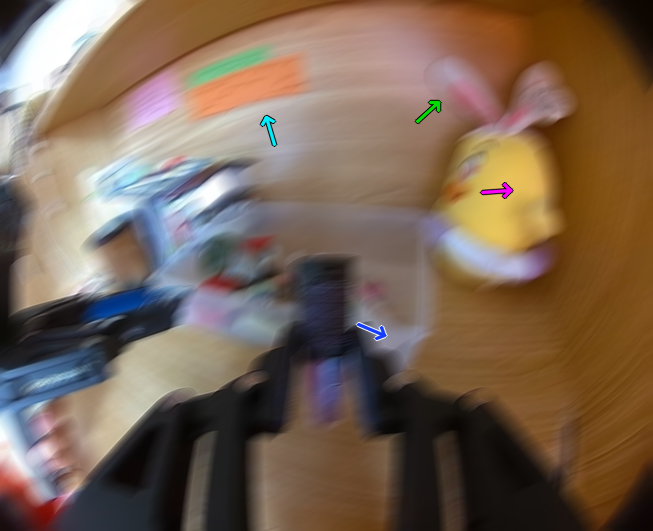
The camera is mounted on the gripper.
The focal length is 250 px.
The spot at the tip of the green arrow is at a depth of 25 cm.
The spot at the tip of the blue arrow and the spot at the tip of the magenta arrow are 17 cm apart.
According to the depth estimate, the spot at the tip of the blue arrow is 15 cm from the camera.
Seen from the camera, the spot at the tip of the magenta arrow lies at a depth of 17 cm.
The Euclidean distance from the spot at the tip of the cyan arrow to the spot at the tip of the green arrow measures 25 cm.
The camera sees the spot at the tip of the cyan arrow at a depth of 32 cm.
